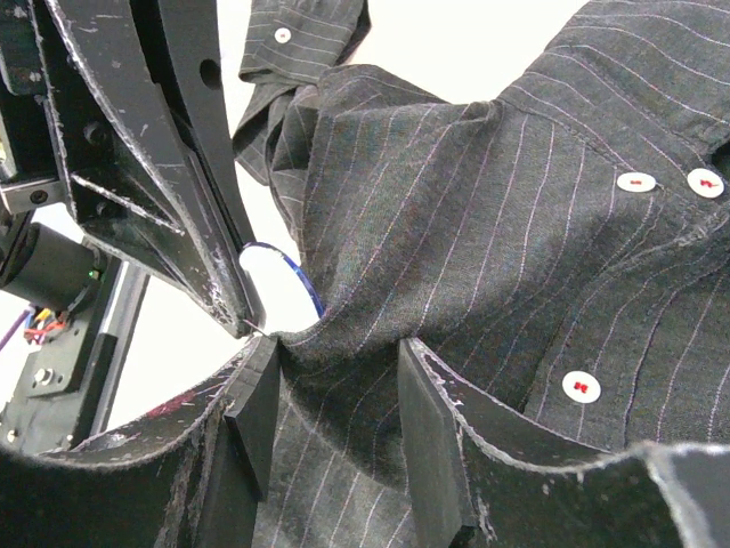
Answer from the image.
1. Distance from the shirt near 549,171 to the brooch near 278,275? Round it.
~4 inches
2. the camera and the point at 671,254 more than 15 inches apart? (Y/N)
N
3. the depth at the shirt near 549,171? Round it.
~7 inches
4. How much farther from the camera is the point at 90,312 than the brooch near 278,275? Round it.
~10 inches
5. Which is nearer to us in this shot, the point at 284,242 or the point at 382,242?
the point at 382,242
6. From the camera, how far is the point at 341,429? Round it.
~6 inches
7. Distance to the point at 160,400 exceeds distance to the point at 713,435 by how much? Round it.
~7 inches
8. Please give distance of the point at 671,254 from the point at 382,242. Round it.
~4 inches
